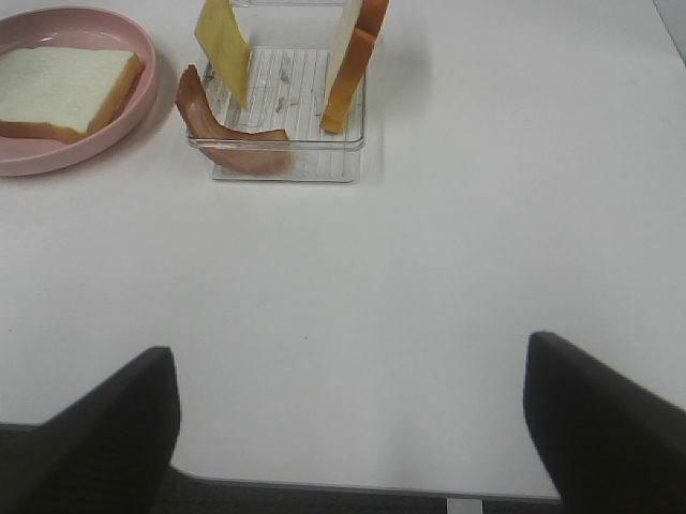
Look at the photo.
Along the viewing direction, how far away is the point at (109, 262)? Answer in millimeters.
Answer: 391mm
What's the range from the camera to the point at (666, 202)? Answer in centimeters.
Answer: 41.3cm
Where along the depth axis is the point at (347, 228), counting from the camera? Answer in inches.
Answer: 15.9in
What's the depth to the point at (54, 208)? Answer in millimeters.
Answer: 421mm
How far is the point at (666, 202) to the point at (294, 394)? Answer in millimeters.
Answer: 314mm
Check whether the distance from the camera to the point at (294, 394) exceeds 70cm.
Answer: no
